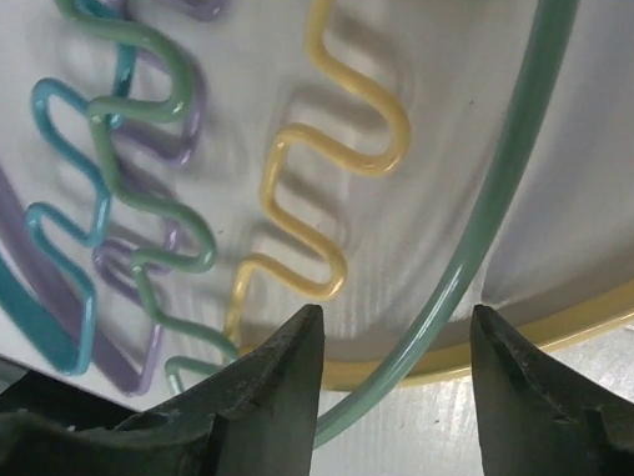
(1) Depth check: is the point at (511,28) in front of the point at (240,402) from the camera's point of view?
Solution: Nope
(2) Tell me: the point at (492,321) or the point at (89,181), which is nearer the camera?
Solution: point at (492,321)
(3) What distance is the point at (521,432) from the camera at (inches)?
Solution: 3.2
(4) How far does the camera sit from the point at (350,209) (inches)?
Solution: 6.1
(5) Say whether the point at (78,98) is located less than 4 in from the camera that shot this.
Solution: Nope
